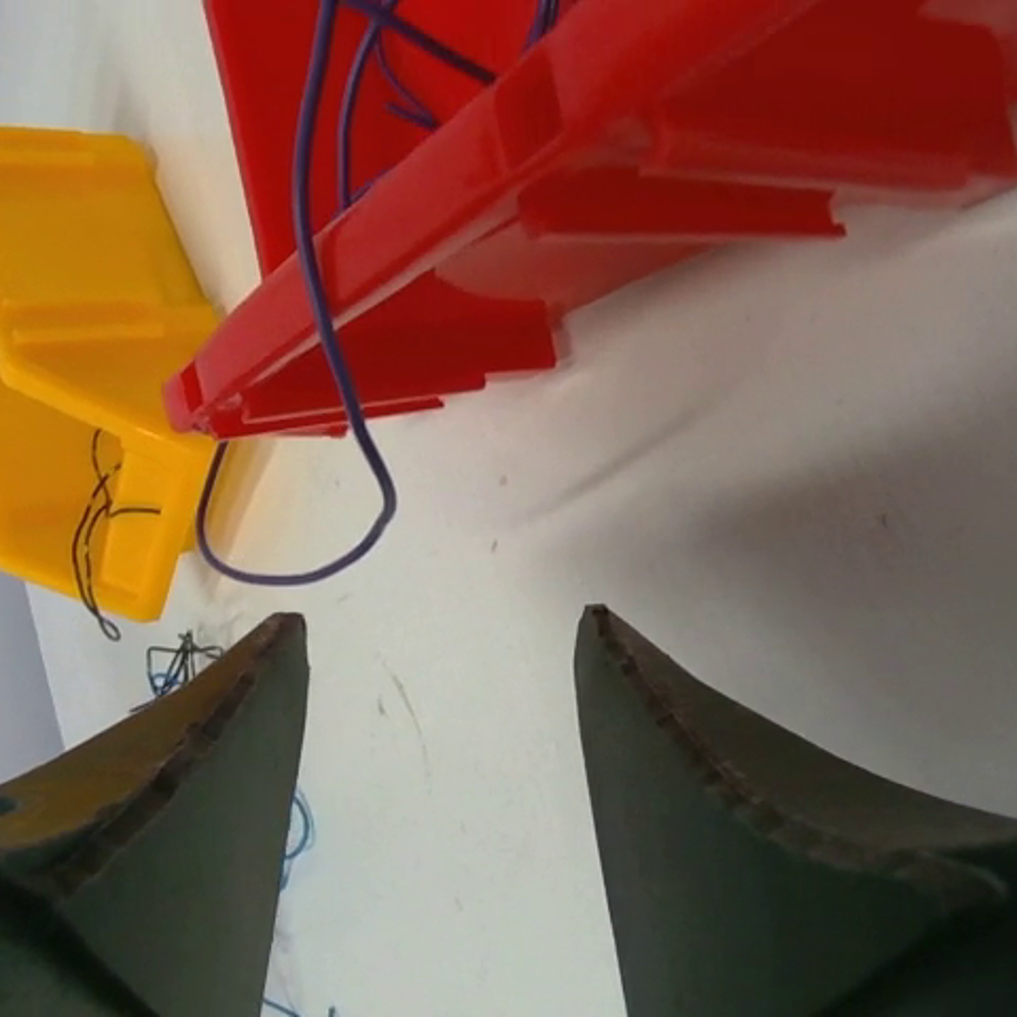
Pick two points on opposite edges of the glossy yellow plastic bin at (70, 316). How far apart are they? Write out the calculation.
Real span: about 18.2 cm
Edge pixels: (66, 132), (79, 598)
Apparent span = sqrt((79 - 66)^2 + (598 - 132)^2) = 466 px
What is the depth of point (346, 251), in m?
0.10
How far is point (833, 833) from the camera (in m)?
0.06
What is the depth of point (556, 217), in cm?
8.2
